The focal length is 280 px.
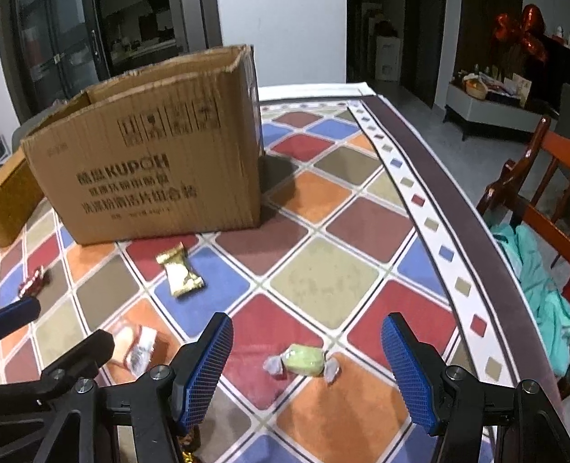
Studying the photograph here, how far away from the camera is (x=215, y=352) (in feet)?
0.305

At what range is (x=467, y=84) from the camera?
62.09 inches

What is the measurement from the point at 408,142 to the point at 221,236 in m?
0.295

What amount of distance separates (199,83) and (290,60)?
4.166ft

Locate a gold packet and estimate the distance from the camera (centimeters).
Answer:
[179, 270], 23.2 centimeters

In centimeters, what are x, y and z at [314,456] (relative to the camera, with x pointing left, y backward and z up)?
(-1.5, -12.9, -13.5)

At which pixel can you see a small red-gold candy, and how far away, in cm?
(190, 455), 12.8 cm

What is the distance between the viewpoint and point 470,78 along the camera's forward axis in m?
1.561

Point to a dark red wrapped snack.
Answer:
(33, 282)

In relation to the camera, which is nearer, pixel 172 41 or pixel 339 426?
pixel 339 426

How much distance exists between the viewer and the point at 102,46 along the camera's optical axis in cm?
108.7

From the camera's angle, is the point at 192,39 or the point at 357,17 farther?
the point at 357,17

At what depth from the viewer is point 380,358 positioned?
170 millimetres

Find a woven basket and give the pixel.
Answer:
[0,207]

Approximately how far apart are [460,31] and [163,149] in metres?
2.513

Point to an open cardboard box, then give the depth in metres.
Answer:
(157, 154), 0.201 metres

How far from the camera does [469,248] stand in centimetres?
22.5

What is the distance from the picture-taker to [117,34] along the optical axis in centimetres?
255.9

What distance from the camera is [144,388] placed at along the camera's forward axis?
65 millimetres

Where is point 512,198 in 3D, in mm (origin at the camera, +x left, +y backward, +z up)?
(-452, -424, 71)

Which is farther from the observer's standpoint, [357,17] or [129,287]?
[357,17]

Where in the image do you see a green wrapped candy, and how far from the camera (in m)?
(303,359), 0.167 m

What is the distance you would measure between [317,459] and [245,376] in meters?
0.075
